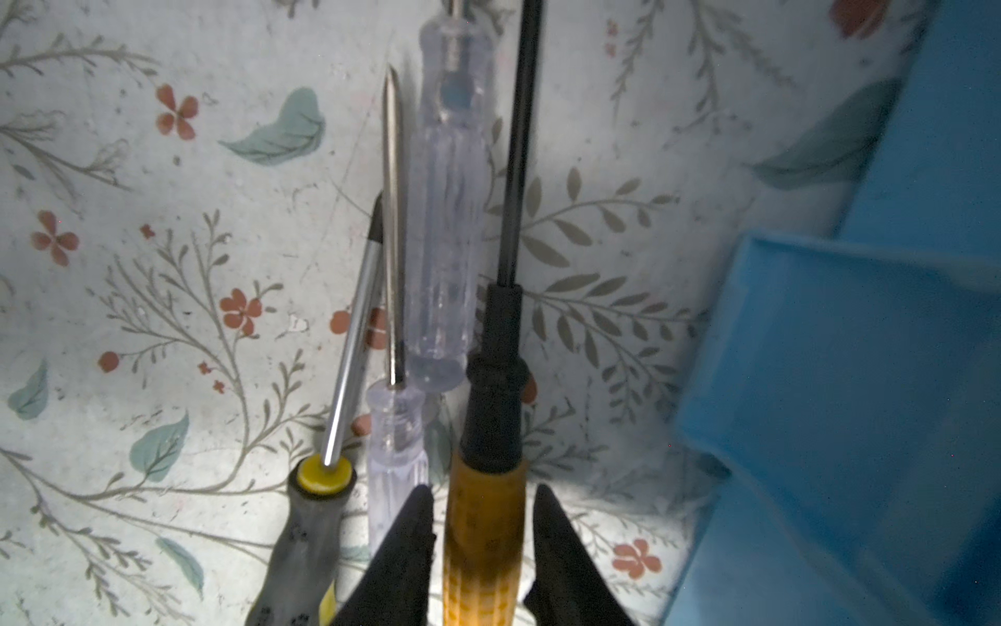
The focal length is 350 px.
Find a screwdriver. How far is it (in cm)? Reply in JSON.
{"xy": [450, 151], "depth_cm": 7.5}
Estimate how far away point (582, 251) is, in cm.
8.8
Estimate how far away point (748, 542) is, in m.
0.08
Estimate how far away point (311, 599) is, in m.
0.10
